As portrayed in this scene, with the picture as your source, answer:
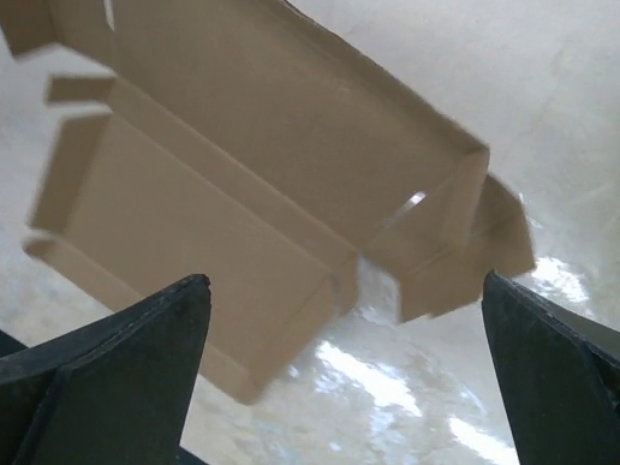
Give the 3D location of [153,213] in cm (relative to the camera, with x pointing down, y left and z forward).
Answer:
(-1.6, 12.7, 39.5)

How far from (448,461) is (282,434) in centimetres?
13.8

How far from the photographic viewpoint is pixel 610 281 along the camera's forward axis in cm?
35.0

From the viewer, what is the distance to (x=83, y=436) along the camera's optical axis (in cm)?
8.2

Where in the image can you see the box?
[230,137]

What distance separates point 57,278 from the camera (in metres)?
0.454

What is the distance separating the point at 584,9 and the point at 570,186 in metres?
0.147

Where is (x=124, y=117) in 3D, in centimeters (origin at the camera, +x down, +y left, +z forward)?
(-8.7, 14.0, 36.7)

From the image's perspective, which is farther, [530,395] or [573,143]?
[573,143]

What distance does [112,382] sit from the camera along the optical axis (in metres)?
0.091

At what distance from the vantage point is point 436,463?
1.225ft

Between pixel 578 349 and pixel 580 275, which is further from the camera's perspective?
pixel 580 275

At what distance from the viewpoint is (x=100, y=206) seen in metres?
0.404

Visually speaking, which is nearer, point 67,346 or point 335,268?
point 67,346

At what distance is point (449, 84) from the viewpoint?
0.384 m

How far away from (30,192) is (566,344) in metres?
0.493

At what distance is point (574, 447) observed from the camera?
3.35 inches

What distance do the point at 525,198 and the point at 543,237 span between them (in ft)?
0.111
